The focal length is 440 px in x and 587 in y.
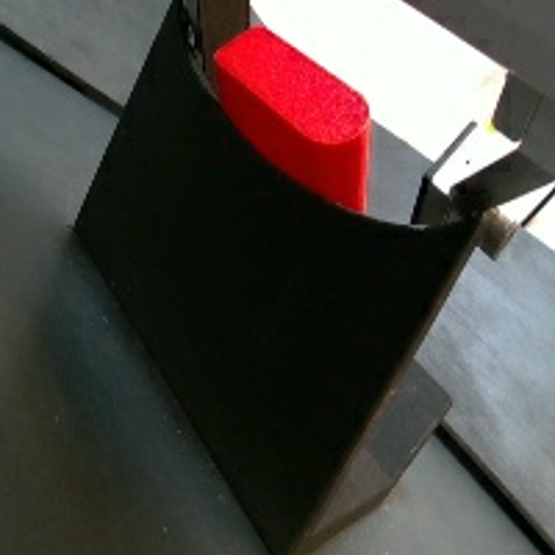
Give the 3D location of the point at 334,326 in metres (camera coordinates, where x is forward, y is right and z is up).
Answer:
(0.103, 0.014, -0.009)

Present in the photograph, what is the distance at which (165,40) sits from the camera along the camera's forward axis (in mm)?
148

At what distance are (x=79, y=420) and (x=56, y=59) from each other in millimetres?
304

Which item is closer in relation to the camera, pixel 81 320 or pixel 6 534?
pixel 6 534

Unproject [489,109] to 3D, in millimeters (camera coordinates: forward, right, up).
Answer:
(526, 261, 155)

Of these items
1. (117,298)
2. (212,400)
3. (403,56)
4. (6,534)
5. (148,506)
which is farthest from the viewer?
(403,56)

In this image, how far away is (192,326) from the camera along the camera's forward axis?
0.126m

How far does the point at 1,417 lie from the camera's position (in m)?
0.082

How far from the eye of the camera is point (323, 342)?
0.104 meters

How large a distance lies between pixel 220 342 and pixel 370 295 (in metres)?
0.043

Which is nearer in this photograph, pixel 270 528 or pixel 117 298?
pixel 270 528

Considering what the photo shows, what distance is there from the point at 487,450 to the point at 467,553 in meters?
0.119

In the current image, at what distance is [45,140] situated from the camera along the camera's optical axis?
0.212 metres

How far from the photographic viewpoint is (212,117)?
131 millimetres

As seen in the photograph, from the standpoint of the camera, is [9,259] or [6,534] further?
[9,259]

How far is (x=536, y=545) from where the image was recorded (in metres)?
0.261

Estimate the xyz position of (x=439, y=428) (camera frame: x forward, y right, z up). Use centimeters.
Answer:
(30.0, 11.2, -7.8)

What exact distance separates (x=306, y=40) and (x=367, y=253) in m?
0.637

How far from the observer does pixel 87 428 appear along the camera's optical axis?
0.309ft

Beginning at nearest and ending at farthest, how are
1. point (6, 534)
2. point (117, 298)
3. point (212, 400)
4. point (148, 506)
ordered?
point (6, 534) → point (148, 506) → point (212, 400) → point (117, 298)

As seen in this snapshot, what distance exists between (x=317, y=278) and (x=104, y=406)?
5.6 cm

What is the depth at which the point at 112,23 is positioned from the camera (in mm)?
375

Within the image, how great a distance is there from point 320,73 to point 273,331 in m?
0.055
